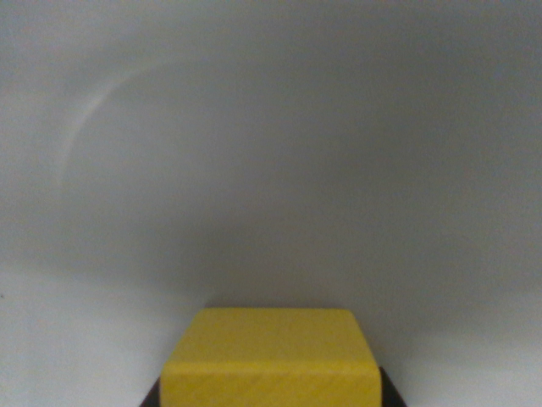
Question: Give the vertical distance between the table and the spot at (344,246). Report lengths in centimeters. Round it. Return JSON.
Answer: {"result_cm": 0}

